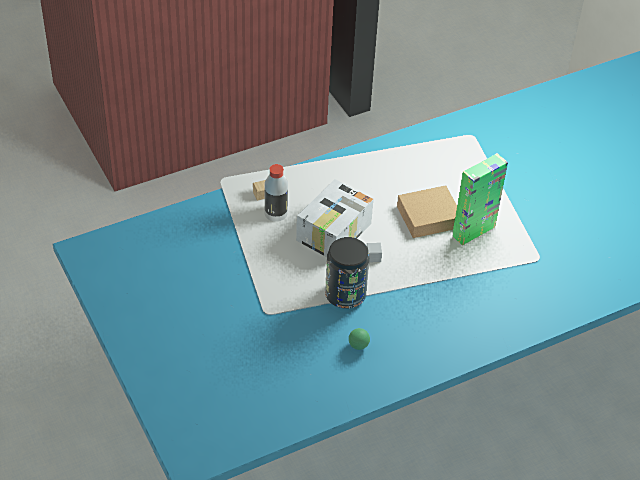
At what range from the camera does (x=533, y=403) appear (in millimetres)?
3312

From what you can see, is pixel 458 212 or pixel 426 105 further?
pixel 426 105

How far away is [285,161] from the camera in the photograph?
390.4 centimetres

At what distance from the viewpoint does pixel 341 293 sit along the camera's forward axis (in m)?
2.54

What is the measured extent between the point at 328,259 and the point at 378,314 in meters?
0.16

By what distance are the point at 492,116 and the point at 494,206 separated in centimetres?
38.5

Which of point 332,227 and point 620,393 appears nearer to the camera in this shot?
point 332,227

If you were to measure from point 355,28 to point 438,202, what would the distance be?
3.908ft

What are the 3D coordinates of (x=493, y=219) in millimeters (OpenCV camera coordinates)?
(372, -44, 2721)

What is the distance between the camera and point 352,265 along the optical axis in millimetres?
2482

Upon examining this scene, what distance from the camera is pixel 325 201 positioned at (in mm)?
2676

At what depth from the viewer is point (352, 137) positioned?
3988 mm

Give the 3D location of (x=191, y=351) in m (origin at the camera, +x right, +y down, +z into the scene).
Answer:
(-0.252, 0.219, 2.495)

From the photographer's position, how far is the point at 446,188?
2.77 m

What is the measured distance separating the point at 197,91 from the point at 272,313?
127.0 cm

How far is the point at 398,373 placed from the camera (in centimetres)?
247.5

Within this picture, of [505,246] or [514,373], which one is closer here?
[505,246]
